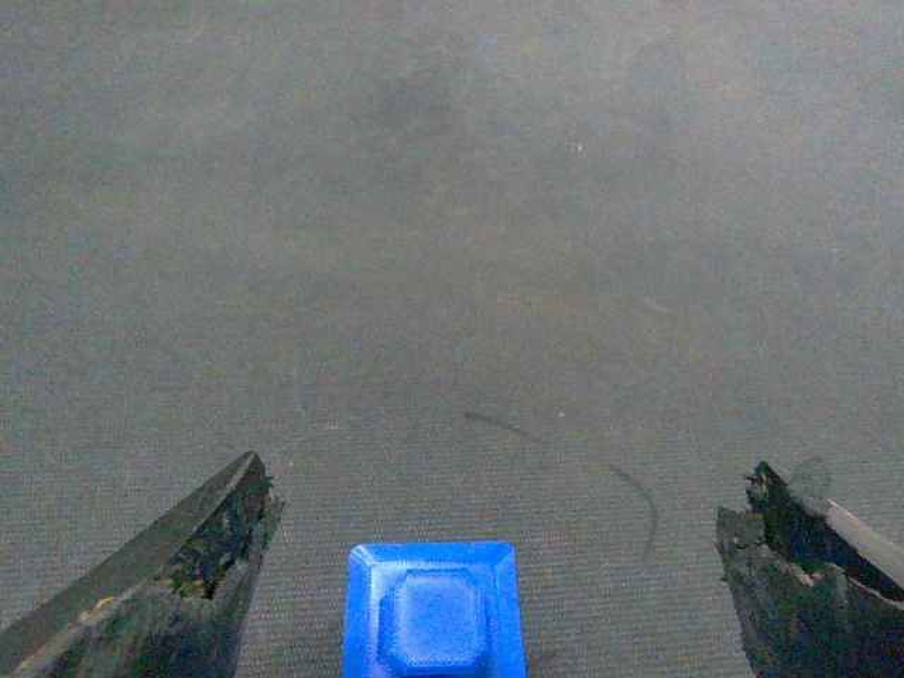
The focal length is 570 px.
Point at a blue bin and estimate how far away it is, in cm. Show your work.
Position in the image: (431, 608)
Opposite edges: (346, 610), (519, 610)
Size in the image = 519 - 346 = 173 px
Actual size ~ 4.0 cm
Depth = focal length * actual size / size in the image = 570 * 4.0 / 173 = 13.2 cm
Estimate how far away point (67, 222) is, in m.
0.338
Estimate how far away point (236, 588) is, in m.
0.087
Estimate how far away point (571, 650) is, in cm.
20.8
